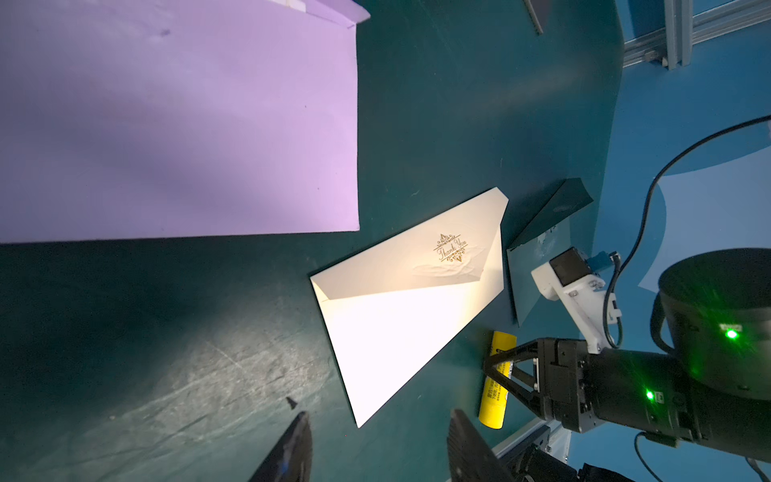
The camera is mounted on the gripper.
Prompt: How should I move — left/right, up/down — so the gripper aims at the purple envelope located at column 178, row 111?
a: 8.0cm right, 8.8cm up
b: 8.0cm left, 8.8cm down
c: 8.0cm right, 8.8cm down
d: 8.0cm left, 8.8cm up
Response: d: 8.0cm left, 8.8cm up

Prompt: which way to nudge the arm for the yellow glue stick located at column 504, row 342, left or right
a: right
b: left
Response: a: right

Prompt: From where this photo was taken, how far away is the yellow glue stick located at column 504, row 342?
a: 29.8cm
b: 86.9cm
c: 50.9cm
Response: a: 29.8cm

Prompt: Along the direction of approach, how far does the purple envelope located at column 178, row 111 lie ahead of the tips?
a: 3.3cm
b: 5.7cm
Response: b: 5.7cm

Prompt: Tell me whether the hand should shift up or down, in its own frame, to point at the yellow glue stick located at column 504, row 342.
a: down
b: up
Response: a: down

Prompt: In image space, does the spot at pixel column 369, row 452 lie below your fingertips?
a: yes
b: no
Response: a: yes

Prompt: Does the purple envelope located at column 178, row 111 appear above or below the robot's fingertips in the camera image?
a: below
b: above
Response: b: above

